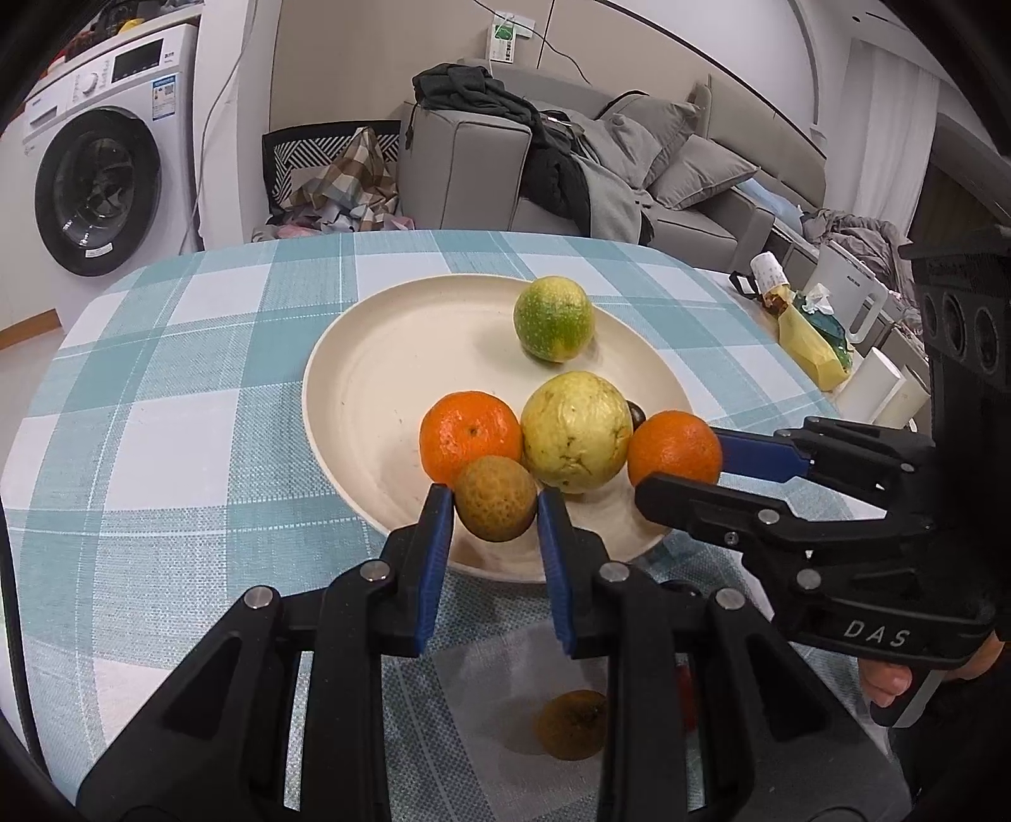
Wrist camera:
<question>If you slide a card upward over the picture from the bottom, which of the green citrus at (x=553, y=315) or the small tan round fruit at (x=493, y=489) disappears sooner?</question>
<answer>the small tan round fruit</answer>
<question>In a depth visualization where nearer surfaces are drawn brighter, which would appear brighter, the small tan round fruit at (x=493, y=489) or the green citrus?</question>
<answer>the small tan round fruit</answer>
